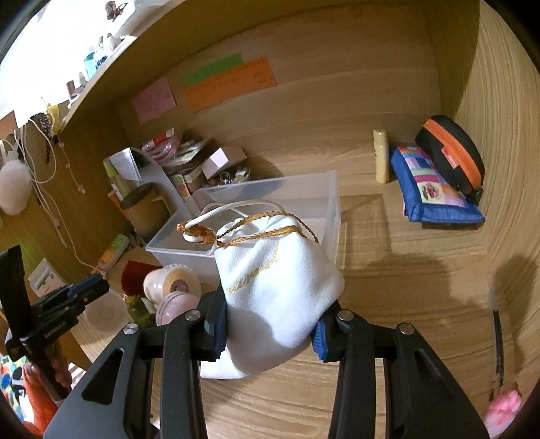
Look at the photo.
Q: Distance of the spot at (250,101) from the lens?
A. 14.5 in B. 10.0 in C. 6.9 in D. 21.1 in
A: A. 14.5 in
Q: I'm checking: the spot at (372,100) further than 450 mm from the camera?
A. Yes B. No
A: B. No
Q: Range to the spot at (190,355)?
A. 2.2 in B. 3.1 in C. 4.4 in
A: A. 2.2 in
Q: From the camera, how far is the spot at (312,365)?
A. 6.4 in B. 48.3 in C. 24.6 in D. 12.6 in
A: A. 6.4 in
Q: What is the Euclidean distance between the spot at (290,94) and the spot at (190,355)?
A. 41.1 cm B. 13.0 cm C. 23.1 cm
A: A. 41.1 cm
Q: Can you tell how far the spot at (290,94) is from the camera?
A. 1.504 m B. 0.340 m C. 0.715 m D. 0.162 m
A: B. 0.340 m
